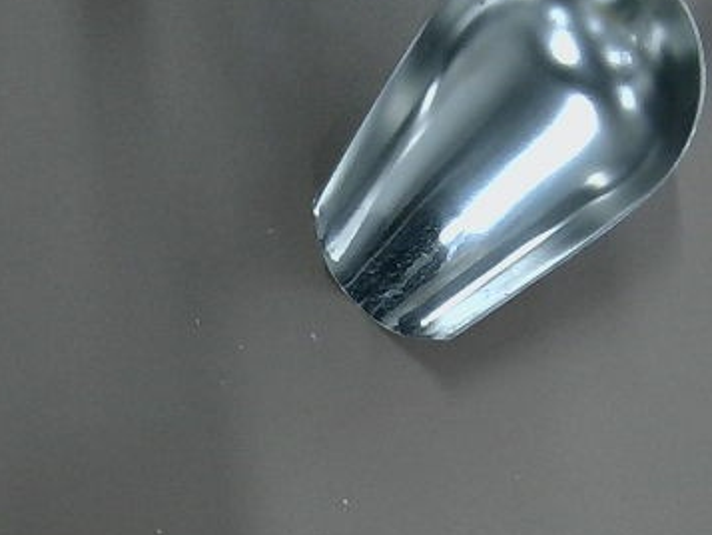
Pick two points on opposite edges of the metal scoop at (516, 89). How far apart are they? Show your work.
True size ≈ 9.6 cm
Opposite edges: (426, 27), (655, 187)
Size in the image = √((655 − 426)² + (187 − 27)²) = 279 px
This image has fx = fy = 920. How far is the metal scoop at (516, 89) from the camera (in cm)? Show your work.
Depth = focal length × true size ÷ size in the image = 920 × 9.6 ÷ 279 = 31.7 cm
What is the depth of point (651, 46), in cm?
31.6
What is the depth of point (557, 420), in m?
0.35
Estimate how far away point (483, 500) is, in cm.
34.7
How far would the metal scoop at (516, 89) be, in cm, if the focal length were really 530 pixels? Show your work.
Depth = focal length × true size ÷ size in the image = 530 × 9.6 ÷ 279 = 18.2 cm
